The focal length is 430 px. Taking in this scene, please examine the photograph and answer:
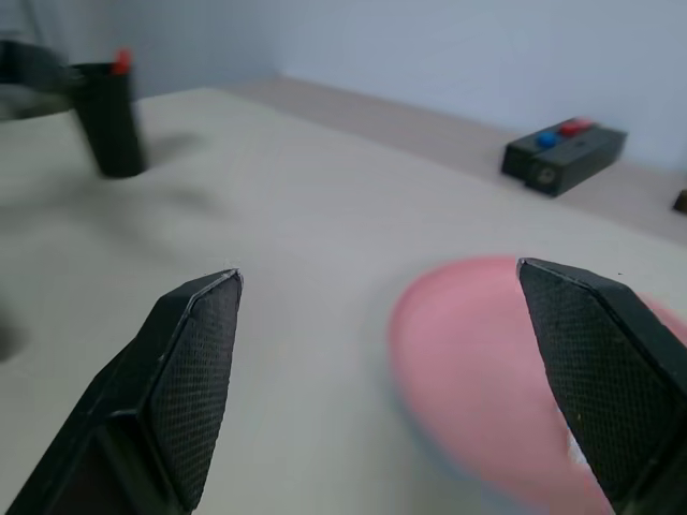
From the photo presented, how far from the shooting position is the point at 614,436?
6.8 centimetres

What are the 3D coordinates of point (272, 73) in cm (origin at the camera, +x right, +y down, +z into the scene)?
(-14.8, -41.0, 93.3)

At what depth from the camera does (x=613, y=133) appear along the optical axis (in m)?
0.534

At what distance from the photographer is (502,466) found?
212 mm

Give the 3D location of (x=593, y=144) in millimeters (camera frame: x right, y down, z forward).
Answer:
(310, -139, 511)

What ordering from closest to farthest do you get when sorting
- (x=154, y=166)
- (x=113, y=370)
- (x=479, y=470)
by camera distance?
(x=113, y=370) < (x=479, y=470) < (x=154, y=166)

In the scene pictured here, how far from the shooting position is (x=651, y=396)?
60mm

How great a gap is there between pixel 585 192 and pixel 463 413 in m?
0.386

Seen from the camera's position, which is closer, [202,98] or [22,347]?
[22,347]

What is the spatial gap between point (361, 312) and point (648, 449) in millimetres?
262

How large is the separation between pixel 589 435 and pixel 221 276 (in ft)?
0.252

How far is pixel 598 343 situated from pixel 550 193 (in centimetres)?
46.9

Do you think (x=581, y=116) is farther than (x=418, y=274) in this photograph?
Yes

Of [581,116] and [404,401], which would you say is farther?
[581,116]

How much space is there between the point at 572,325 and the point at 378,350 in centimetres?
21.7

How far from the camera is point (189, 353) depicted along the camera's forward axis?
70 millimetres

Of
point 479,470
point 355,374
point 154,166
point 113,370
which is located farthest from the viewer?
point 154,166

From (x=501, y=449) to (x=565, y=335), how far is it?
16.9 cm

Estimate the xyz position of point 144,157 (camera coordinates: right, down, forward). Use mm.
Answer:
(-243, -126, 526)

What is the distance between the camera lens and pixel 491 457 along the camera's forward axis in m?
0.216

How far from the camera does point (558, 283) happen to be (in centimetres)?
8.3

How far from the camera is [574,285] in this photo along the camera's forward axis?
7.8 cm

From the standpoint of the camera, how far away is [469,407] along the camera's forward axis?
0.799 ft
